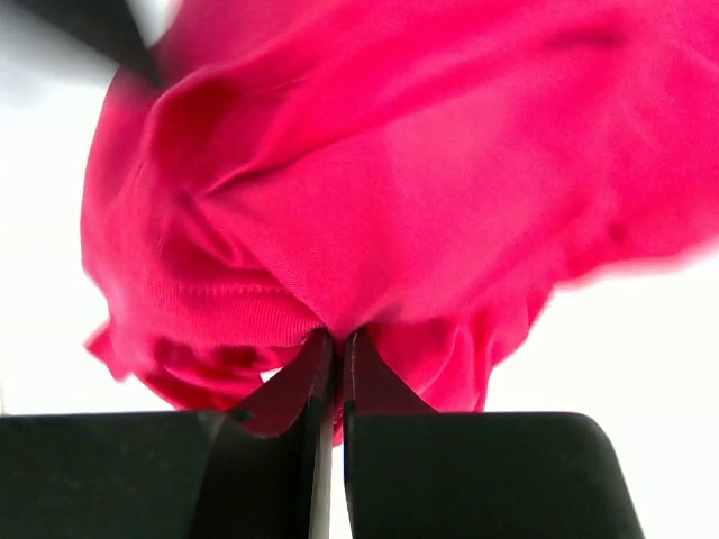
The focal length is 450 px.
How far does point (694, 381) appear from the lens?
0.188 m

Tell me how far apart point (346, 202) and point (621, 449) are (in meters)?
0.160

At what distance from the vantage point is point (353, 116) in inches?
5.72

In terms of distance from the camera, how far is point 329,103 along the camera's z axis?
5.66 inches

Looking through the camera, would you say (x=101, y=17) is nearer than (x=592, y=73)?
Yes

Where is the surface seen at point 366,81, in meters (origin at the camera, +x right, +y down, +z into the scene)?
(0.002, -0.062, 0.143)

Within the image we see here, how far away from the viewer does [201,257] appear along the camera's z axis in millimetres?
143

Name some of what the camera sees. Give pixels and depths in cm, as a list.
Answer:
- t-shirt (371, 191): 14.3 cm

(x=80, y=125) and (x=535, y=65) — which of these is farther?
(x=80, y=125)

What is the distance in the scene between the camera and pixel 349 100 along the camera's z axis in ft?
0.473

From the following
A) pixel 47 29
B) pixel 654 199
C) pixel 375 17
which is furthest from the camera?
pixel 654 199

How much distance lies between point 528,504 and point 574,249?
15.8 cm

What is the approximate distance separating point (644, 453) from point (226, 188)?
200 millimetres

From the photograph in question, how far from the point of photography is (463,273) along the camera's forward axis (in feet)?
0.489

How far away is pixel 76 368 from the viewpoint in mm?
220

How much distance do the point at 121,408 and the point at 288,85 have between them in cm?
17.4

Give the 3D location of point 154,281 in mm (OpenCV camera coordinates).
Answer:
(-66, 3, 142)

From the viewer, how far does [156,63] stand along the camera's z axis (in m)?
0.115
